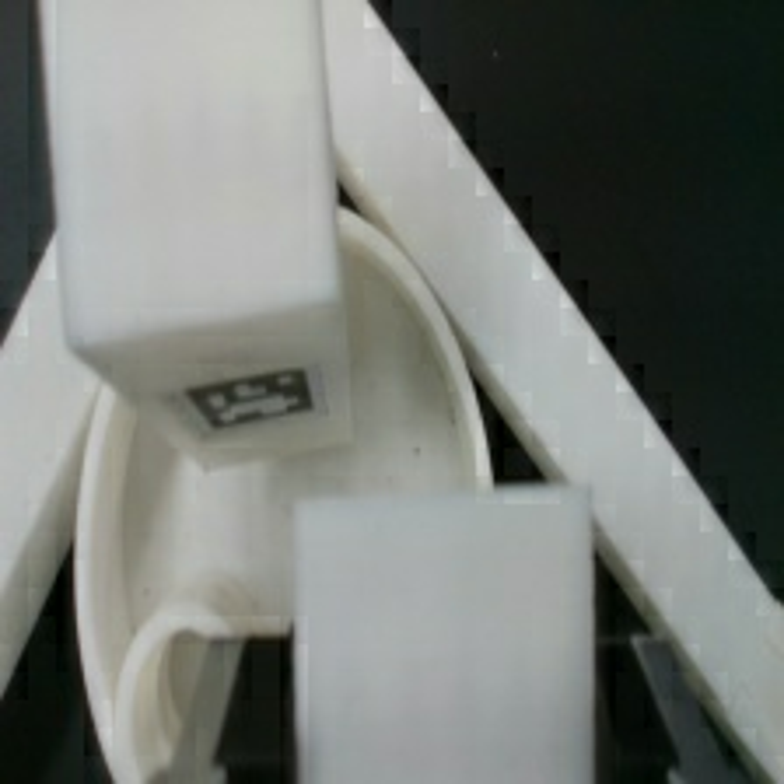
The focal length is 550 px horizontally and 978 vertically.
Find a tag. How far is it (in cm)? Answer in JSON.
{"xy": [253, 397], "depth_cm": 9.9}
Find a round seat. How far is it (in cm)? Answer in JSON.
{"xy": [393, 439], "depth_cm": 15.5}
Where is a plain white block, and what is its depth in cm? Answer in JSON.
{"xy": [439, 638], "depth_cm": 7.4}
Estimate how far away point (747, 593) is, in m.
0.140
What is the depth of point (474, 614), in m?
0.074
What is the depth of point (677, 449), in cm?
17.0
